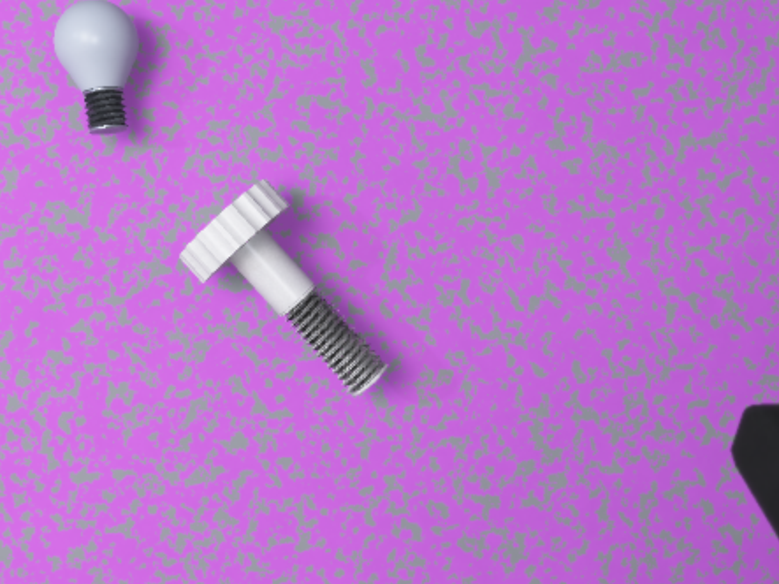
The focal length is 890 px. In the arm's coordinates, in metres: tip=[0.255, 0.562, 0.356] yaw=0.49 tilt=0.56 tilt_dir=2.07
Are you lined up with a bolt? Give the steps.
Bolt: at (282, 282)
Spot straight below the gripper: (276, 307)
Offset right in the picture ≈ 0.002 m
Offset up in the picture ≈ 0.010 m
Picture right, in the arm's axes = (cos(yaw), sin(yaw)) = (cos(0.49), sin(0.49)) = (0.882, 0.471)
Picture up, in the arm's axes = (-sin(yaw), cos(yaw)) = (-0.471, 0.882)
Move = offset right × picture right + offset up × picture up = 0.002 × (0.882, 0.471) + 0.010 × (-0.471, 0.882) = (-0.003, 0.010) m
Target = tip + move = (0.255, 0.562) + (-0.003, 0.010) = (0.252, 0.572) m
Distance to move = √((-0.003)² + 0.010²) = 0.010 m
Lined up (within 0.02 m)? 0.010 < 0.02, so yes
